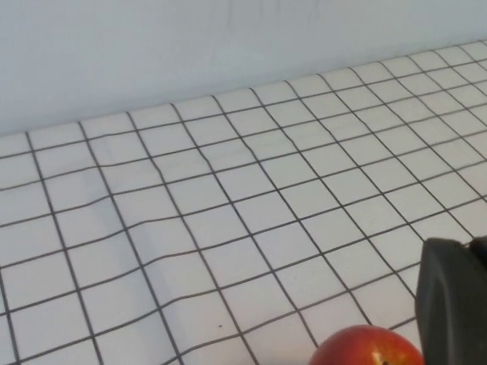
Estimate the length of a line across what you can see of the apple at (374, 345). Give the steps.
Real size ≈ 5.6 cm
Edge pixels: (320, 345), (412, 345)
Apparent size = 412 − 320 = 92 px
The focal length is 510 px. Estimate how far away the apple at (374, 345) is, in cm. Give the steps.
Distance = focal length × real size / apparent size = 510 × 5.6 / 92 = 31.0 cm
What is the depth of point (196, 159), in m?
0.498
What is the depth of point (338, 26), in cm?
60.3
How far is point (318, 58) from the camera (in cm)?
62.3
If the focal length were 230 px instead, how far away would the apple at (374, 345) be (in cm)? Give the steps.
Distance = focal length × real size / apparent size = 230 × 5.6 / 92 = 14.0 cm
